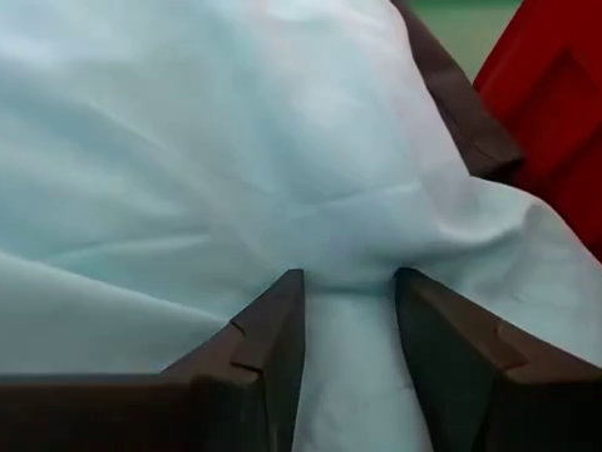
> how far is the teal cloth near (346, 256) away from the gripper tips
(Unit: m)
0.011 m
